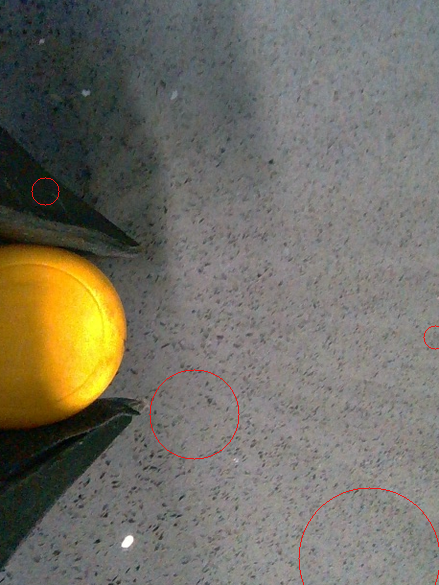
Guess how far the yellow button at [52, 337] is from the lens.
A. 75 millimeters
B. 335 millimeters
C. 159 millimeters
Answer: A.
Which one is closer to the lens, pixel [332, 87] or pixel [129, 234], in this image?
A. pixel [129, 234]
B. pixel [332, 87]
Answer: A.
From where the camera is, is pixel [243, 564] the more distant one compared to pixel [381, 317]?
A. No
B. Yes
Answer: A.
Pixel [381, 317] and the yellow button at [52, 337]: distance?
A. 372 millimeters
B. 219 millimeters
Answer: B.
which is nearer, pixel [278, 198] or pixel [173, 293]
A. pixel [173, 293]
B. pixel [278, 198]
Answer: A.
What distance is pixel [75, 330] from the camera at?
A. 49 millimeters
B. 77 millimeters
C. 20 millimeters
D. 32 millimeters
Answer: B.
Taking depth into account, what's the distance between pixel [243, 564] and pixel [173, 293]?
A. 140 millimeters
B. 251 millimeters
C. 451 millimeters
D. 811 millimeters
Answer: A.
